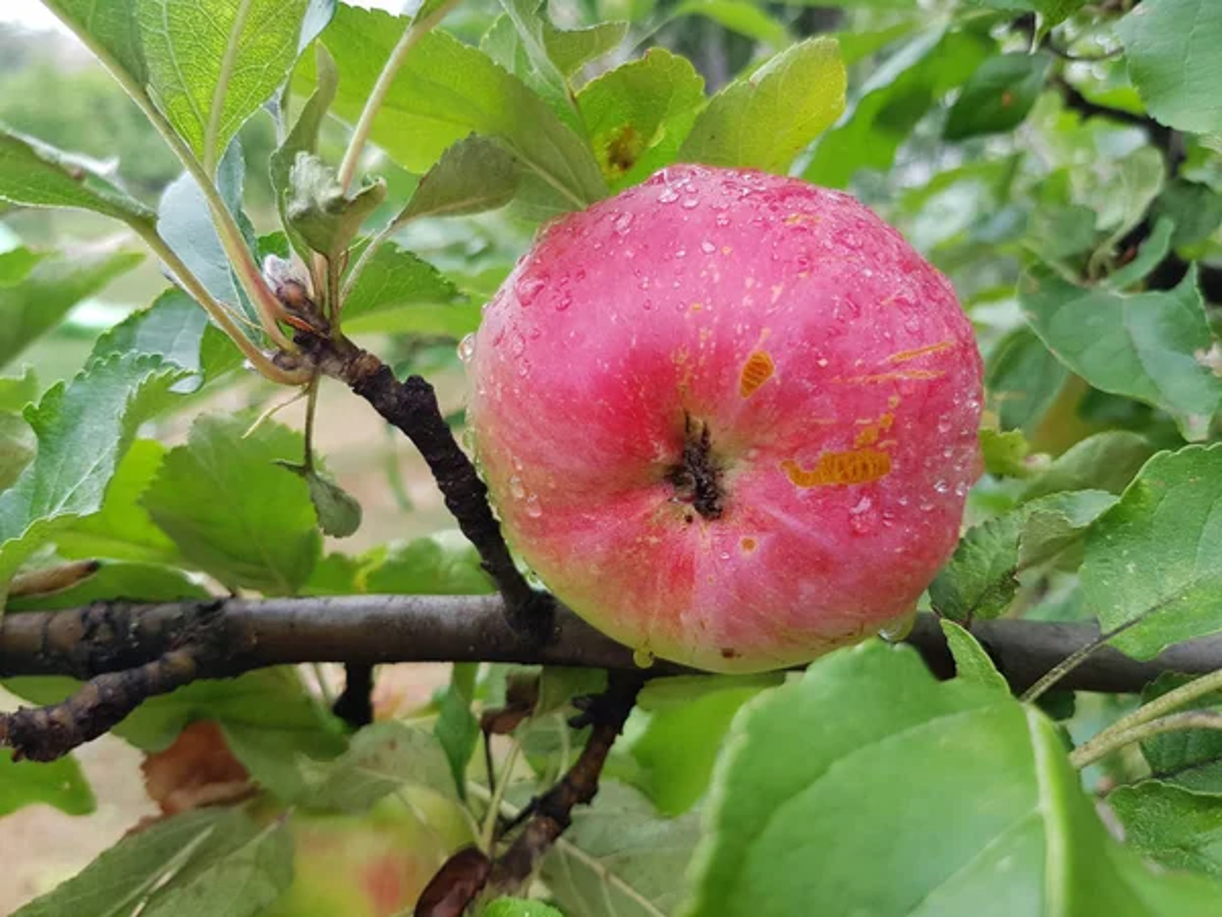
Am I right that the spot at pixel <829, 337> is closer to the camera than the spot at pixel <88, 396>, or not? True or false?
True.
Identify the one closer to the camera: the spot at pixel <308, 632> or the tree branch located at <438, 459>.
The tree branch located at <438, 459>.
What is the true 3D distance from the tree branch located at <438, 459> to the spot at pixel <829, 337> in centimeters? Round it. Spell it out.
Six centimetres.
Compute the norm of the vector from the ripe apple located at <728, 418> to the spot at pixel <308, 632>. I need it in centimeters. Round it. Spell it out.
Nine centimetres.
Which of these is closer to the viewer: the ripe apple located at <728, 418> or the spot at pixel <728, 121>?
The ripe apple located at <728, 418>.
